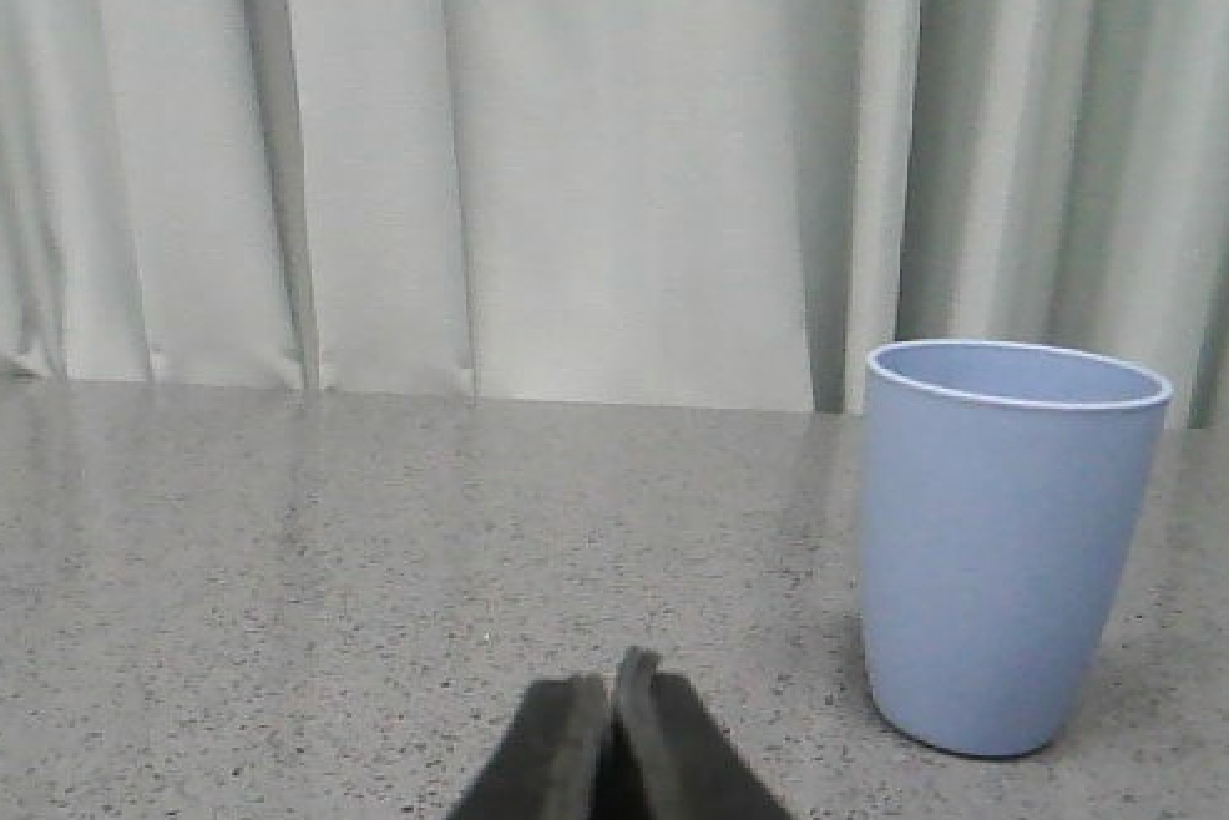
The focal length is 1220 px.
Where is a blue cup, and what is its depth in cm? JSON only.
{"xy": [1005, 447], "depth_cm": 30.1}
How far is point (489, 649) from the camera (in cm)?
39.3
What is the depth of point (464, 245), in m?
0.68
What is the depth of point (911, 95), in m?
0.66
